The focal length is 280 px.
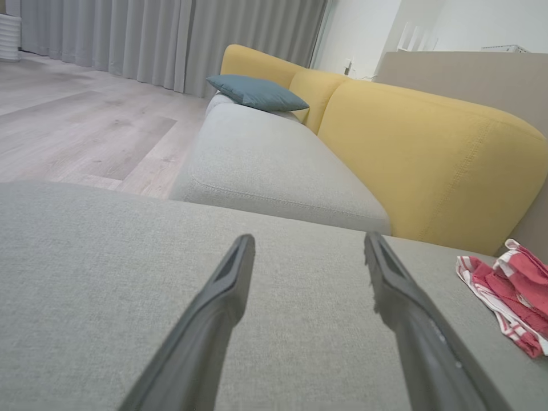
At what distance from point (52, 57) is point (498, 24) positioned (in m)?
4.065

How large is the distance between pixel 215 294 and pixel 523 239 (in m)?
0.949

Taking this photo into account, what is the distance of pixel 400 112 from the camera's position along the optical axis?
34.66 inches

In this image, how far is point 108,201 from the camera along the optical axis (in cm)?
40.9

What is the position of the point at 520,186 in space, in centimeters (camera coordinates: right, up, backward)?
(62.0, 5.1, -62.7)

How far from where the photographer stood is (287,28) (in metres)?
3.320

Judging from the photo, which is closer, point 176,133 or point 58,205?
point 58,205

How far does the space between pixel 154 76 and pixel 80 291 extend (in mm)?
3708

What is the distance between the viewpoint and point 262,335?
247mm

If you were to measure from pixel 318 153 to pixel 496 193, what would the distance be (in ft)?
1.927

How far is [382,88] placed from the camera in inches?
43.73

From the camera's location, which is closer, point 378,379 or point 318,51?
point 378,379

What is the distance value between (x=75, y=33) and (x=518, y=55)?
394.5 cm

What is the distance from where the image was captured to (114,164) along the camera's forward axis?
52.74 inches

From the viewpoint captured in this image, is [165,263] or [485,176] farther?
[485,176]

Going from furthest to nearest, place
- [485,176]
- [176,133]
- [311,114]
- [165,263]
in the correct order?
[176,133]
[311,114]
[485,176]
[165,263]

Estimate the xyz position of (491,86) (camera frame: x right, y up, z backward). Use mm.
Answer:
(764, 424, -898)

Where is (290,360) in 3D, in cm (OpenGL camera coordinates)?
(1.4, -13.2, -23.1)

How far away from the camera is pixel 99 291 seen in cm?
25.7

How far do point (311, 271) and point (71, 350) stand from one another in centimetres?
23.7

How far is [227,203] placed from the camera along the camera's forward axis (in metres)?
0.616

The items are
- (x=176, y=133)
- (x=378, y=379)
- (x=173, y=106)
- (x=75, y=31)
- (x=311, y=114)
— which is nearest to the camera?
(x=378, y=379)

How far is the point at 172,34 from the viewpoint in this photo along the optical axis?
10.609 ft
